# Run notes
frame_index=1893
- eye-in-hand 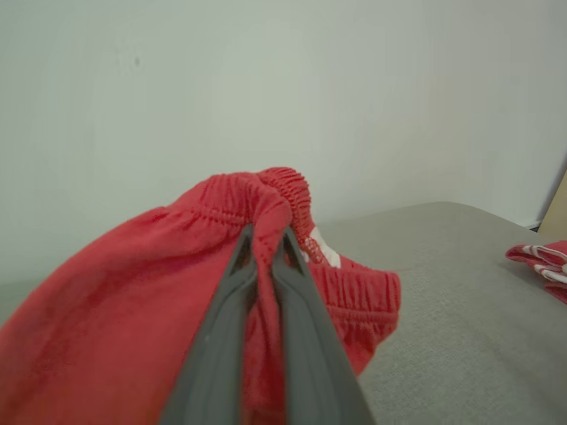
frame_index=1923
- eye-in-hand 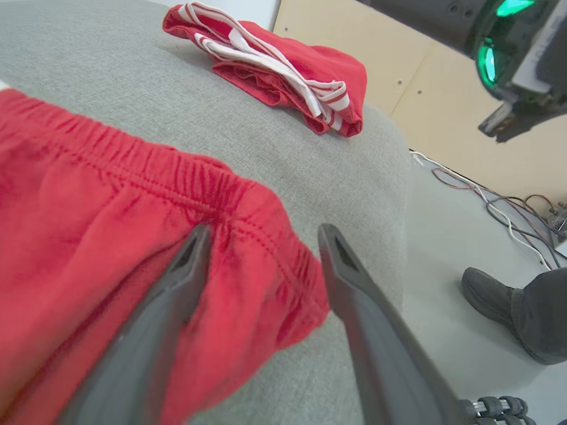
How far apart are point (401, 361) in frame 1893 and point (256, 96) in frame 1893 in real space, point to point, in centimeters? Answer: approximately 43.2 cm
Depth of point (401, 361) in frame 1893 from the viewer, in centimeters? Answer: approximately 24.2 cm
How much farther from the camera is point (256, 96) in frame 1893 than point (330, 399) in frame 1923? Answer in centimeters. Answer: 38.3 cm
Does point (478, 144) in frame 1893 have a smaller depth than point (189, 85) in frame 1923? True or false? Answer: false
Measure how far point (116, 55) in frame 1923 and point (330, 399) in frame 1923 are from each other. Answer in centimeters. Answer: approximately 28.8 cm
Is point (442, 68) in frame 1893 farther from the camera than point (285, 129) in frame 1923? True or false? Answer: true
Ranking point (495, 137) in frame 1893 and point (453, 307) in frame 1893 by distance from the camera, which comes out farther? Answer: point (495, 137) in frame 1893
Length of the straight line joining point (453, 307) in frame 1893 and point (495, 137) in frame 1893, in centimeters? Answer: approximately 73.0 cm
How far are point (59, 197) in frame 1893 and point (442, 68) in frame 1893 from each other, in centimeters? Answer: approximately 79.5 cm
